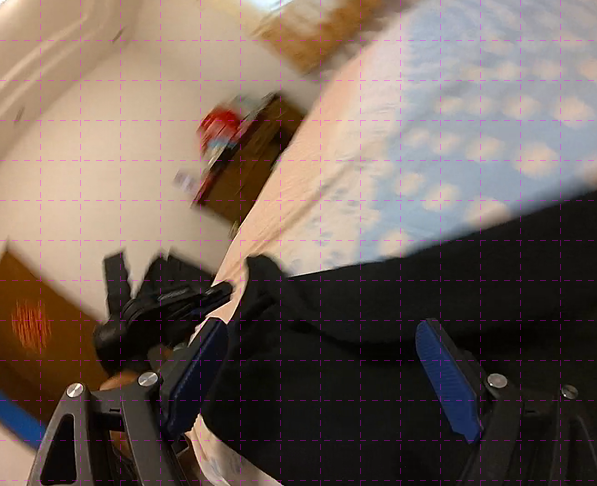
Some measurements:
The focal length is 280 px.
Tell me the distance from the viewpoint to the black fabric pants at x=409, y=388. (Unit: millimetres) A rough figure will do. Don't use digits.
One hundred forty millimetres

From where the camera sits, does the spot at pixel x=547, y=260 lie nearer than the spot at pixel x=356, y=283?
Yes

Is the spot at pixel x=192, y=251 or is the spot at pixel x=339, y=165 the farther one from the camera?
The spot at pixel x=192, y=251

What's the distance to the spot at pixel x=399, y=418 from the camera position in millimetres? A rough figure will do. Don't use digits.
One hundred thirty-one millimetres

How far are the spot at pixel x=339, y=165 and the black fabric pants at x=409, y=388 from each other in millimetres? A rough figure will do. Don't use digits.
Three hundred sixty-two millimetres

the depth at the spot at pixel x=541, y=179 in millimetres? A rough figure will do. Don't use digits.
One hundred twenty-nine millimetres

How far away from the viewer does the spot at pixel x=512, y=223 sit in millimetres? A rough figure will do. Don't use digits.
One hundred thirty-five millimetres

